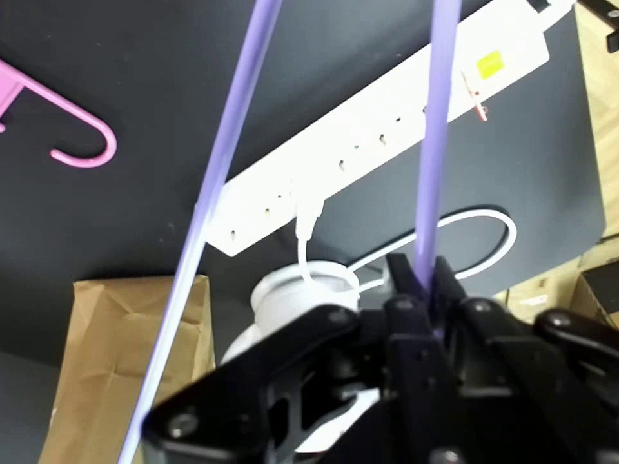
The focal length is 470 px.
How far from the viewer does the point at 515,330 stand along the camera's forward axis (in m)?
0.113

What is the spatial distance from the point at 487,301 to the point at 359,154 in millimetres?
294

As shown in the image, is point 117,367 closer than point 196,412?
No

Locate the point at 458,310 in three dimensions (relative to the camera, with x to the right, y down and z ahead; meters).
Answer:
(0.041, 0.021, 0.128)

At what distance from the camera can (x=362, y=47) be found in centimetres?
36.2

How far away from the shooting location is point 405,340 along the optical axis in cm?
10.3

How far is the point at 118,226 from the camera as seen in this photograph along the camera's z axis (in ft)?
1.517

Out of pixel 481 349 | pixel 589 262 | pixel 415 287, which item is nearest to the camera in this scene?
pixel 481 349

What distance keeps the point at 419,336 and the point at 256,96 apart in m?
0.311

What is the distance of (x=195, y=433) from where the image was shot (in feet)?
0.272

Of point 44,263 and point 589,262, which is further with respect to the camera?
point 589,262

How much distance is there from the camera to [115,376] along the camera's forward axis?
0.415 metres

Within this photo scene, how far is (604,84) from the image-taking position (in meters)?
1.437

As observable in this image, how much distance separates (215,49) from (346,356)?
290 mm

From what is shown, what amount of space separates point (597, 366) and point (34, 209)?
0.451 m

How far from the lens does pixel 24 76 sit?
33.6 cm

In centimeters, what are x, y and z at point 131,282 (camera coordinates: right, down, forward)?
(-18.8, 5.4, 50.9)

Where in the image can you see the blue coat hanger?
(436, 116)
